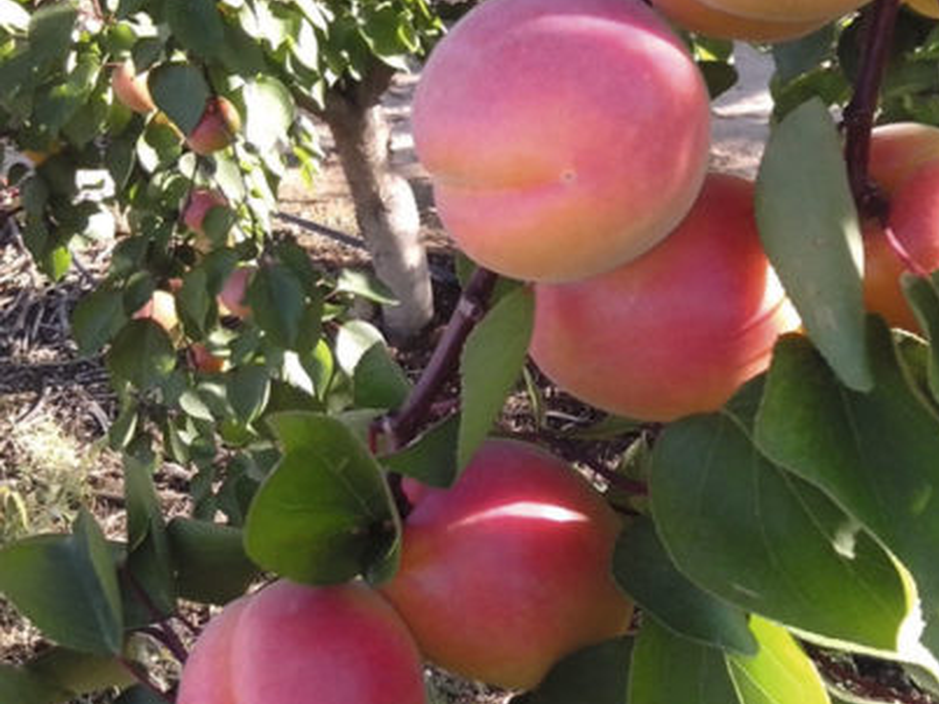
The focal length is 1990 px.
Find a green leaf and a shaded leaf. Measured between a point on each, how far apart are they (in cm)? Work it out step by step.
Green leaf: pixel (886, 476), depth ≈ 39.1 cm
Shaded leaf: pixel (816, 236), depth ≈ 38.3 cm
Difference in the image plane ≈ 4.9 cm
Depth difference = 39.1 − 38.3 = 0.8 cm
Distance = √(difference in the image plane² + depth difference²) = √(4.9² + 0.8²) = 5.0 cm
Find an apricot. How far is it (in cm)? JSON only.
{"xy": [669, 318], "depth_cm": 42.3}
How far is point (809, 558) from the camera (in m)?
0.406
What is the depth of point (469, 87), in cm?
39.5
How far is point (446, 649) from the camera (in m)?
0.474
